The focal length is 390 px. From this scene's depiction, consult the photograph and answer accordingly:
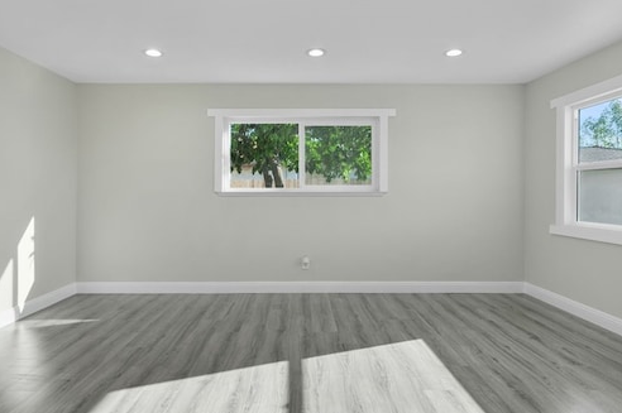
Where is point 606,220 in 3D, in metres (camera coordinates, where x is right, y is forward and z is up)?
(2.62, 3.54, -0.12)

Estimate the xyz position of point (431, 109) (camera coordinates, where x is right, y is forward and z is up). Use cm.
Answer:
(139, 449, 113)

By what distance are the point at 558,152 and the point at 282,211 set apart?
292 centimetres

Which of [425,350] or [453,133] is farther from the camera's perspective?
[453,133]

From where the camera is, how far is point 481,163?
178 inches

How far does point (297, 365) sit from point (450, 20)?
2.63 meters

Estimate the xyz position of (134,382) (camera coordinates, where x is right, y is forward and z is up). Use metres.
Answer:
(-1.06, 2.32, -1.05)

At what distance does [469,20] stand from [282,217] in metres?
2.67

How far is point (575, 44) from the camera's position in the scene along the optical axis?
3.28 meters

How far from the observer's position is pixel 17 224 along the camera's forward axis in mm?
3448

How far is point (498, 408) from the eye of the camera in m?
2.10

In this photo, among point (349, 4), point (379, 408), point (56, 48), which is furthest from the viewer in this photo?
point (56, 48)

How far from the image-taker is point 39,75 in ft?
12.2

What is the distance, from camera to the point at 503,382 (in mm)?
2393

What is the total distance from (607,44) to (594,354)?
98.1 inches

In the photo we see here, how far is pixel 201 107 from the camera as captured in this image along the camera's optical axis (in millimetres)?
4394

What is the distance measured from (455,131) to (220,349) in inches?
135

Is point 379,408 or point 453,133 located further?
point 453,133

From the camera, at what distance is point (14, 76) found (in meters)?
3.36

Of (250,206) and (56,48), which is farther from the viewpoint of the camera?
(250,206)

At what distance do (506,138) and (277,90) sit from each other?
2.69m

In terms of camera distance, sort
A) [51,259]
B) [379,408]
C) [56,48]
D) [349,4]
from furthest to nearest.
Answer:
[51,259], [56,48], [349,4], [379,408]

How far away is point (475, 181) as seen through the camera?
4529mm
